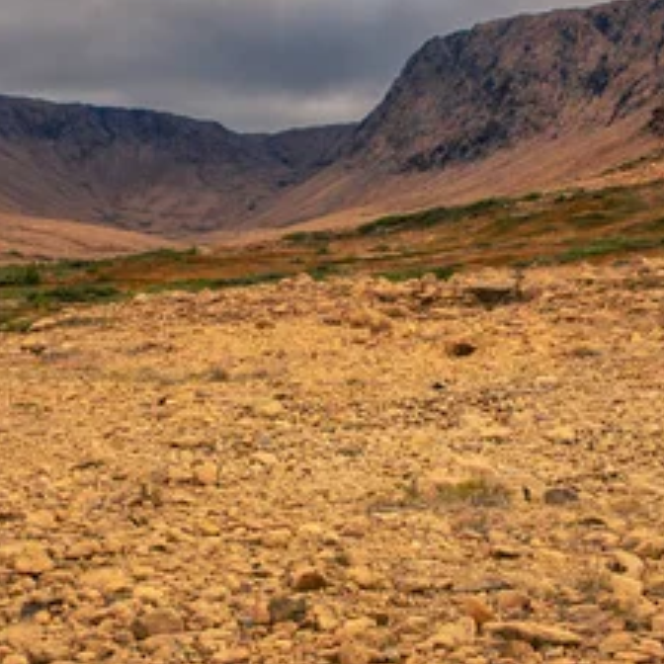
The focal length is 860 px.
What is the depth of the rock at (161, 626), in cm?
464.8
